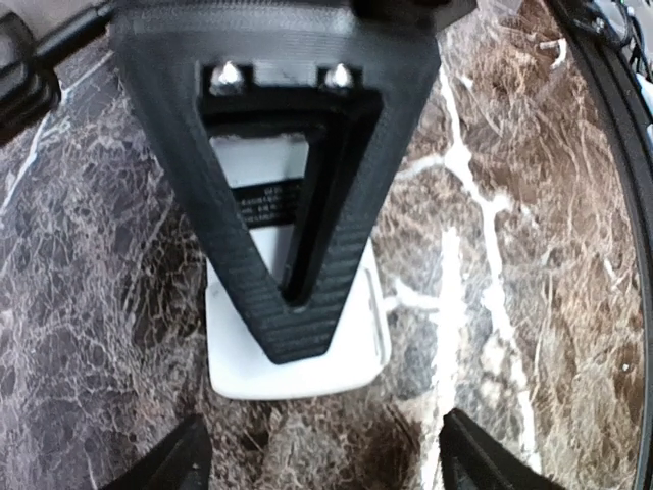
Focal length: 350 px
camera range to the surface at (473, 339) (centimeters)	11.8
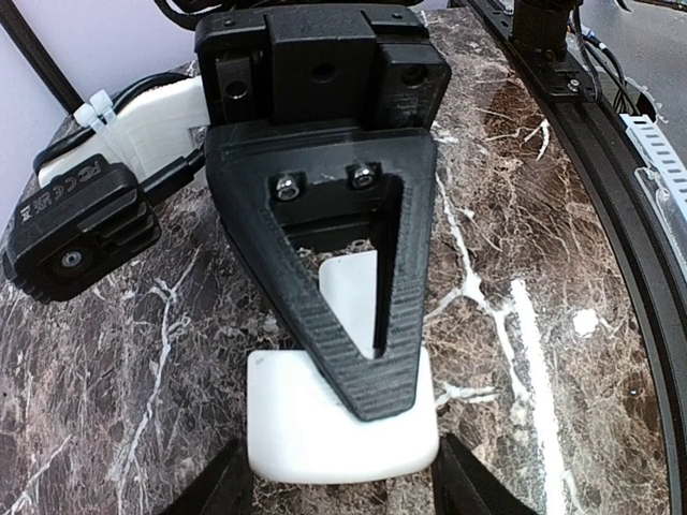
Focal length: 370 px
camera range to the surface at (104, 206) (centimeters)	9.2
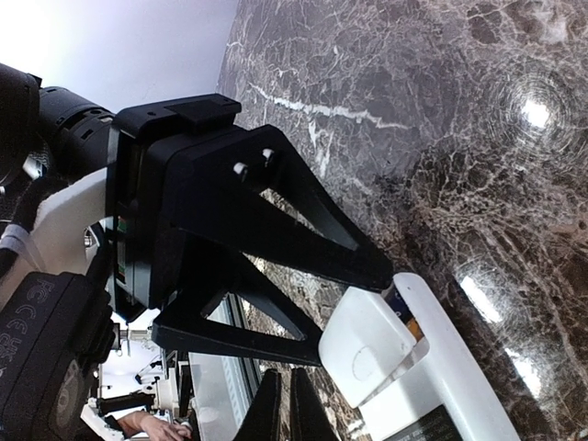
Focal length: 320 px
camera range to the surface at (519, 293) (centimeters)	7.3
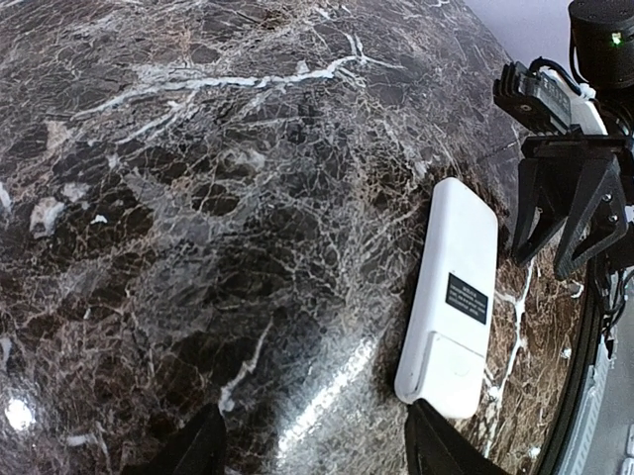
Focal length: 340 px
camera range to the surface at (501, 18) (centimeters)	41.8
